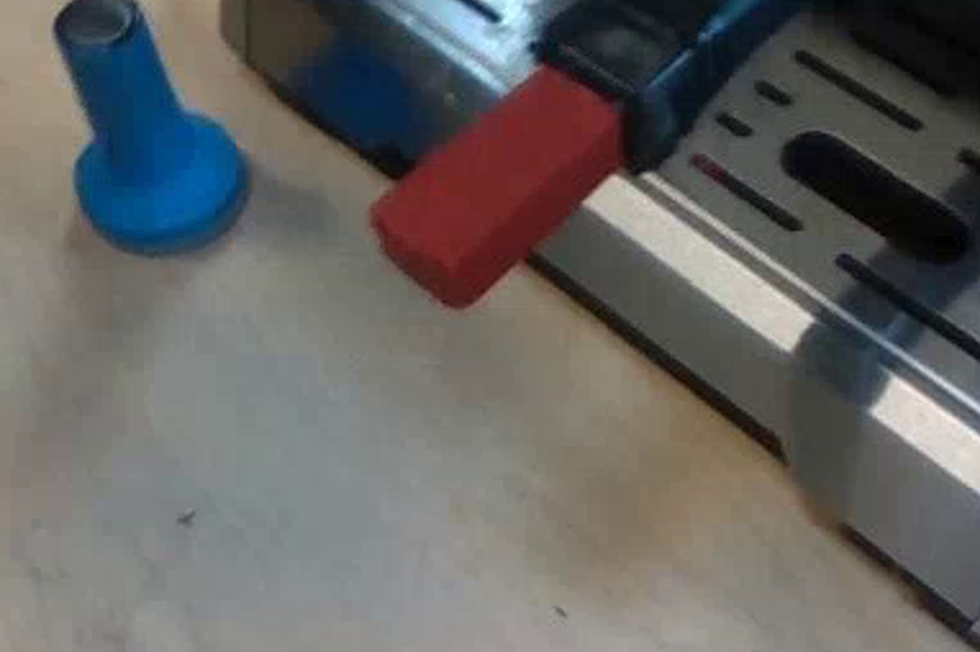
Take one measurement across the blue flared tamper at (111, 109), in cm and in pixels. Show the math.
Real size ≈ 7.4 cm
Edge pixels: (54, 28), (206, 244)
Apparent size = √((206 − 54)² + (244 − 28)²) = 264 px
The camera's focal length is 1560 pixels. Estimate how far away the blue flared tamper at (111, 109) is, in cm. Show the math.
Distance from the camera = focal length × real size ÷ apparent size = 1560 × 7.4 ÷ 264 = 43.7 cm
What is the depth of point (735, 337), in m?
0.386
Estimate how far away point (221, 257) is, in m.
0.469
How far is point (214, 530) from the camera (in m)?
0.418
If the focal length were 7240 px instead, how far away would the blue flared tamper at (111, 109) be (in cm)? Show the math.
Distance from the camera = focal length × real size ÷ apparent size = 7240 × 7.4 ÷ 264 = 202.9 cm
